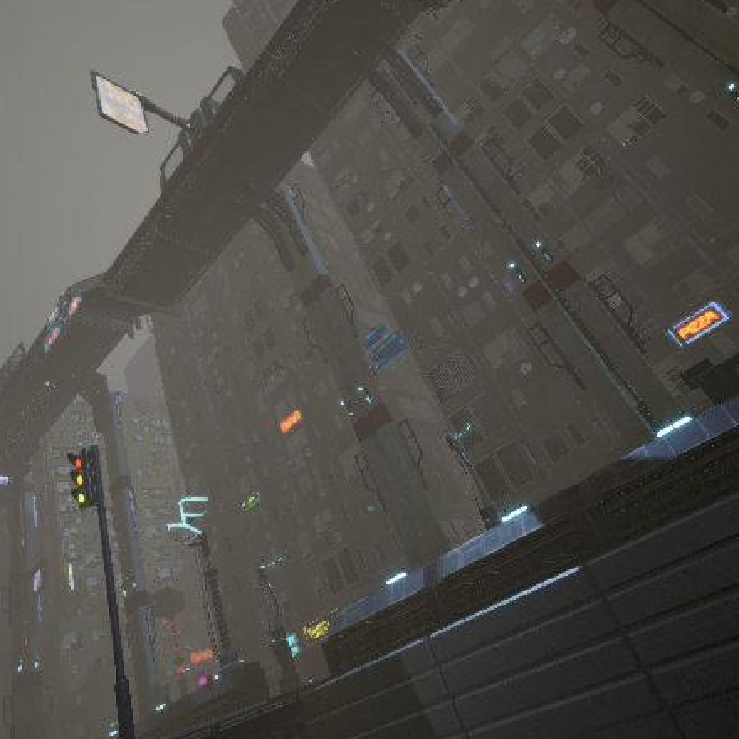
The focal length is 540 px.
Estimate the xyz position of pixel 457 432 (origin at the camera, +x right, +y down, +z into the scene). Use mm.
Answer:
(4782, 3408, 30081)

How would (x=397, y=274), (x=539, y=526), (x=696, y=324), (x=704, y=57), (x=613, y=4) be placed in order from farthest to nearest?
(x=397, y=274) > (x=696, y=324) > (x=613, y=4) > (x=704, y=57) > (x=539, y=526)

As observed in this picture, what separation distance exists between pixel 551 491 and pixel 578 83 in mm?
22248

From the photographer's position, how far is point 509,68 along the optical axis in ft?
110

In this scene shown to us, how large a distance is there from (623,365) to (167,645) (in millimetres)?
69588

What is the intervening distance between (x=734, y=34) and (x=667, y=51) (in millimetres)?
2101

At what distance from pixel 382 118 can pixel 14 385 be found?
3726 cm

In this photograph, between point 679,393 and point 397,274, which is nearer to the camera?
point 679,393

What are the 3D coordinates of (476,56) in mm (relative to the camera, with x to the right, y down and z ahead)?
(7275, -21669, 36823)

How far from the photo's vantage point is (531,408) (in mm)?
29099

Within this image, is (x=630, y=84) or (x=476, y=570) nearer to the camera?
(x=476, y=570)

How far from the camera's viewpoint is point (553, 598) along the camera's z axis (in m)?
16.1

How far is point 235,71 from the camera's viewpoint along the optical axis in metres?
29.3

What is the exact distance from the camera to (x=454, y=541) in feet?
121

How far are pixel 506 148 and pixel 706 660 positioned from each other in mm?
27816

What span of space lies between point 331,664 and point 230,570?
70.8ft

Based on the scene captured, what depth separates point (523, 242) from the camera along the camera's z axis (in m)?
23.9

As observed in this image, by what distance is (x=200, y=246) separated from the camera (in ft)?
114

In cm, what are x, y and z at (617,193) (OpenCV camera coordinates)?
(1306, -938, 2899)

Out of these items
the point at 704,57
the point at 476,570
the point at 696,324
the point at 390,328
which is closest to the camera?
the point at 476,570

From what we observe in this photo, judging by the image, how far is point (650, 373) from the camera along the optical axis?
767 inches

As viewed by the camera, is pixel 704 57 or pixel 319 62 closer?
pixel 704 57

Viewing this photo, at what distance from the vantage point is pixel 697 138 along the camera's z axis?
85.6ft
